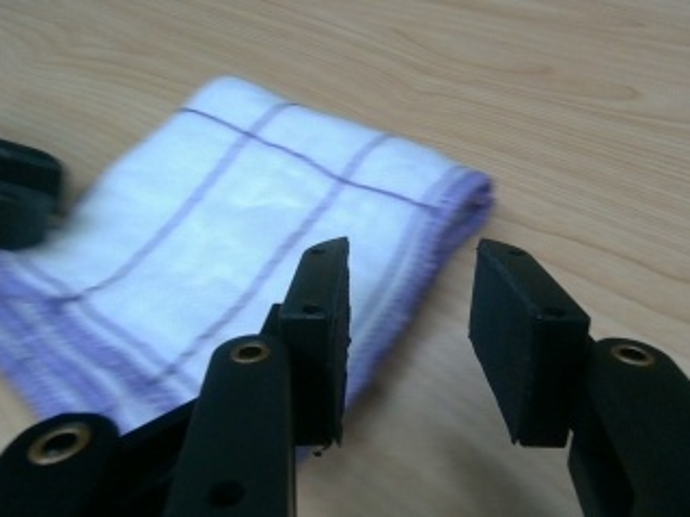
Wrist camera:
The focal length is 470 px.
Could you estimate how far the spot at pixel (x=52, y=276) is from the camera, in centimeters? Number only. 16.8
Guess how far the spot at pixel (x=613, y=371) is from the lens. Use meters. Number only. 0.064
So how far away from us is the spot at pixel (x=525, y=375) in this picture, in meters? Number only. 0.073
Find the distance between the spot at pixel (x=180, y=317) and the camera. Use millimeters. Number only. 155
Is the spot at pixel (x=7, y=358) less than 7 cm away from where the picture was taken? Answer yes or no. no
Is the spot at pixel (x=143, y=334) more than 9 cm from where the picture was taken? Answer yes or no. yes
